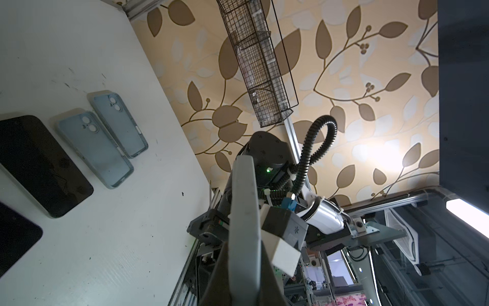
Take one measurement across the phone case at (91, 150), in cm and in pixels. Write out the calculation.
True size ≈ 7.1 cm
Edges: (82, 159), (109, 136)
Size in the image = sqrt((109 - 82)^2 + (159 - 136)^2) = 35 px
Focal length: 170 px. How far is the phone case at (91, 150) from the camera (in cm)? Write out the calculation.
Depth = focal length * true size / size in the image = 170 * 7.1 / 35 = 34.5 cm
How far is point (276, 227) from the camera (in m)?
0.153
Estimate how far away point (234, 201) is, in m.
0.077
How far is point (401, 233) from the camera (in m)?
0.635
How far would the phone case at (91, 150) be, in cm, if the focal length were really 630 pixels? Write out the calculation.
Depth = focal length * true size / size in the image = 630 * 7.1 / 35 = 127.8 cm
